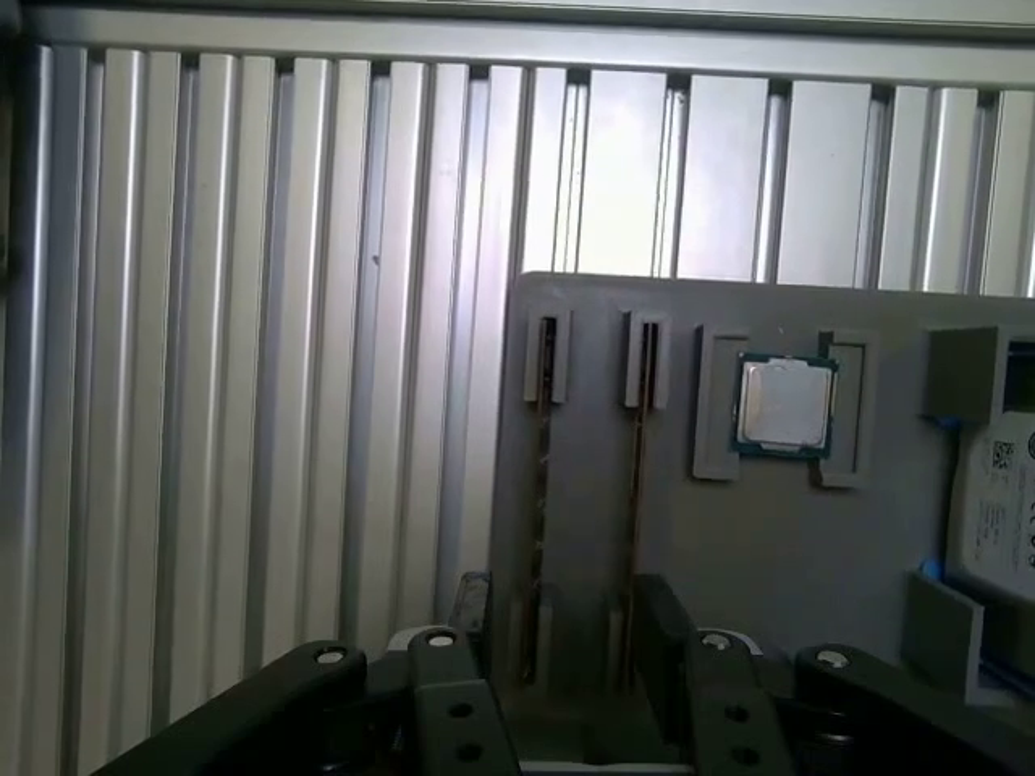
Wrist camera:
range the fixture seen at column 762, row 550 to the ram seen at column 544, row 362	4 inches
measured depth of the CPU chip seen at column 785, row 406	9 inches
